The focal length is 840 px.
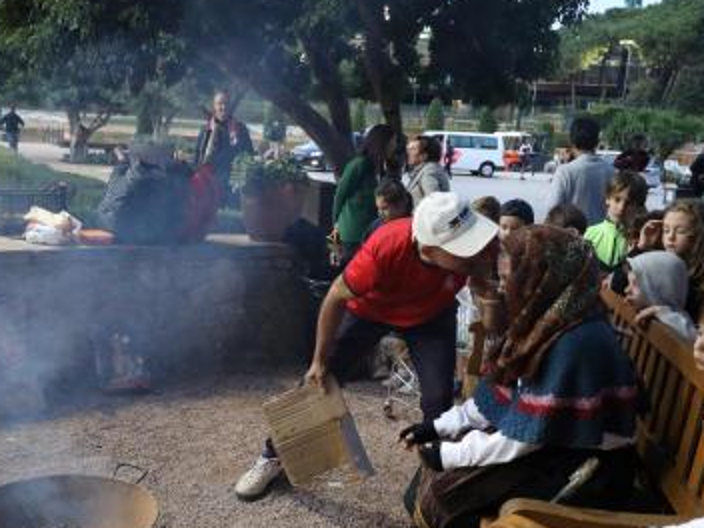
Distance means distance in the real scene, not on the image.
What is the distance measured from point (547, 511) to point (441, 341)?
6.23 feet

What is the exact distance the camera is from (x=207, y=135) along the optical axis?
348 inches

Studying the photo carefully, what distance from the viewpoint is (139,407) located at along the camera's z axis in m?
5.54

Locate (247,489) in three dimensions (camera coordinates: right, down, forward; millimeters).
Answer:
(-538, 1153, 4223)

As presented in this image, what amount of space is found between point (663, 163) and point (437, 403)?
31.6 m

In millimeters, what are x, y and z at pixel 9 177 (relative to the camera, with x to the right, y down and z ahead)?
(-7476, -1892, 18101)

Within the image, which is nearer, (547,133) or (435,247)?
(435,247)

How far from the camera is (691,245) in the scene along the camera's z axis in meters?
3.96

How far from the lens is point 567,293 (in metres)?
2.57

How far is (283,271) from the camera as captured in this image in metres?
6.60

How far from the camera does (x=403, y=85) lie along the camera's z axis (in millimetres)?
9310

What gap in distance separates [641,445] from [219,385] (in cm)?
352

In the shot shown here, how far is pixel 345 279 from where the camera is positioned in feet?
12.7

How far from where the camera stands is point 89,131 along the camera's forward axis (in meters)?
33.5

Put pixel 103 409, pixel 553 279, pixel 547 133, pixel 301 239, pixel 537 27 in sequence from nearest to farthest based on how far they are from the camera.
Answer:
1. pixel 553 279
2. pixel 103 409
3. pixel 301 239
4. pixel 537 27
5. pixel 547 133

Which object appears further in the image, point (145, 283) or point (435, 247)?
point (145, 283)

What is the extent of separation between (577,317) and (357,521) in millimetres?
1939

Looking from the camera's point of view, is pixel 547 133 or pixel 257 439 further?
pixel 547 133

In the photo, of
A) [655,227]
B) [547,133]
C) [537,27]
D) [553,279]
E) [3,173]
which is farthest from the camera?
[547,133]

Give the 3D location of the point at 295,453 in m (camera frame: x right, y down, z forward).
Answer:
(-0.27, 0.89, 3.89)

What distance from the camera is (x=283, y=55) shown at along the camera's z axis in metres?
8.49

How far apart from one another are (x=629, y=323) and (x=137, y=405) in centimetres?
332

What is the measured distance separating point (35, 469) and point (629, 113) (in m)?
44.6
